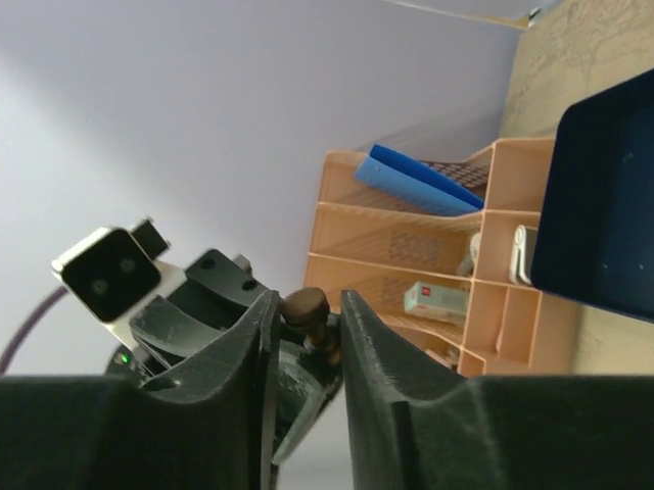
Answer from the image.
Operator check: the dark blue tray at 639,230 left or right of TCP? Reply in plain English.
To line up with the dark blue tray at 639,230, the gripper must shift right.
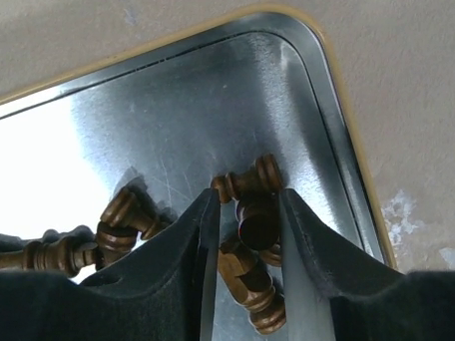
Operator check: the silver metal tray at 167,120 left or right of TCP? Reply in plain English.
To line up with the silver metal tray at 167,120, the gripper must shift left.
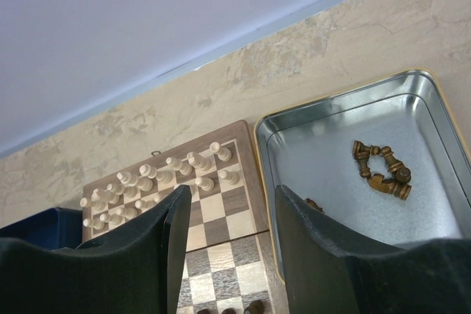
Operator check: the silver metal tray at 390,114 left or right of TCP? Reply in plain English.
To line up with the silver metal tray at 390,114, the gripper must shift right.
